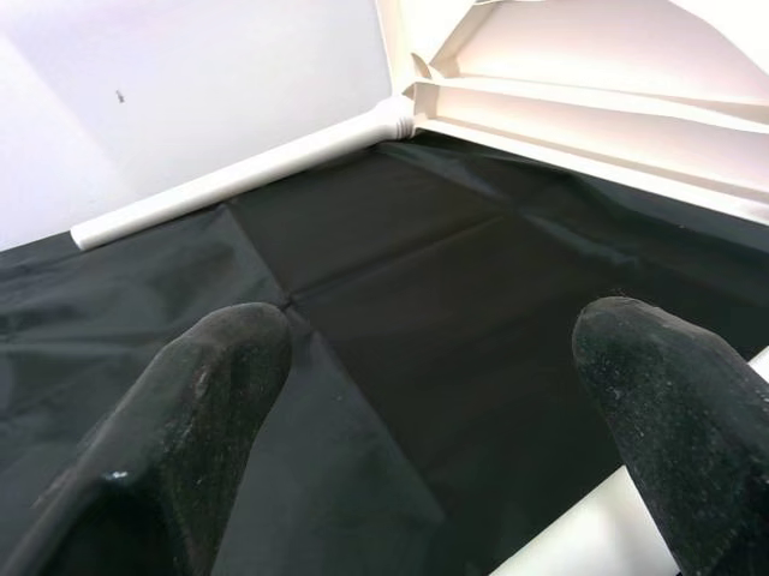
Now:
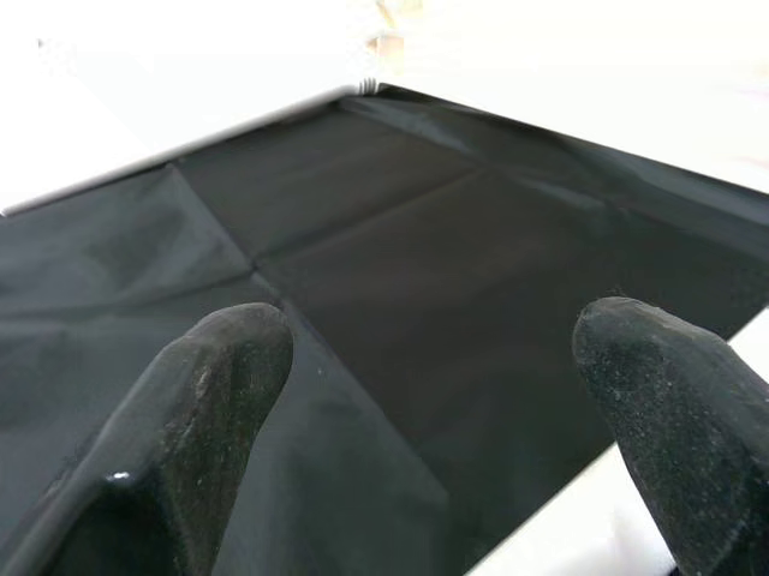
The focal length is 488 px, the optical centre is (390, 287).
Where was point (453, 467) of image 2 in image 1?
[453, 493]
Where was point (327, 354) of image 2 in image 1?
[350, 385]
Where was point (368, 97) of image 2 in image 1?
[405, 142]
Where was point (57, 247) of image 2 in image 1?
[122, 278]
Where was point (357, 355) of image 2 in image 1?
[376, 388]
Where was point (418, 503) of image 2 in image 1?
[419, 523]
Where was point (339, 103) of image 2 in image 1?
[377, 147]
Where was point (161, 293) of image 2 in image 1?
hidden
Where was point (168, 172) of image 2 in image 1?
[221, 212]
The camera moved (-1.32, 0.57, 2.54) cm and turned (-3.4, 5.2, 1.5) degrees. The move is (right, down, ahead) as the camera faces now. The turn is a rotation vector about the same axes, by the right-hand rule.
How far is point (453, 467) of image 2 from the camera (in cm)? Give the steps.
In image 1: (453, 493)
Lens distortion: small
Without the rotation = (453, 493) rotated by (3.4, -5.2, -1.5) degrees = (412, 457)
Shift in x = 412 - 453 = -41 px
Pixels from centre = 412 - 390 = 22 px
Depth = (focal length × move right - pixels from centre × move ahead) / shift = (488 × (-1.32) - 22 × 2.54) / (-41) = (-644.16 - 55.88) / (-41) = -700.04 / (-41) = 17.1 cm
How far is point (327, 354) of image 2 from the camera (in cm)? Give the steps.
In image 1: (350, 385)
Lens distortion: small
Without the rotation = (350, 385) rotated by (3.4, -5.2, -1.5) degrees = (308, 358)
Shift in x = 308 - 327 = -19 px
Pixels from centre = 308 - 390 = -82 px
Depth = (focal length × move right - pixels from centre × move ahead) / shift = (488 × (-1.32) - (-82) × 2.54) / (-19) = (-644.16 - (-208.28)) / (-19) = -435.88 / (-19) = 22.9 cm
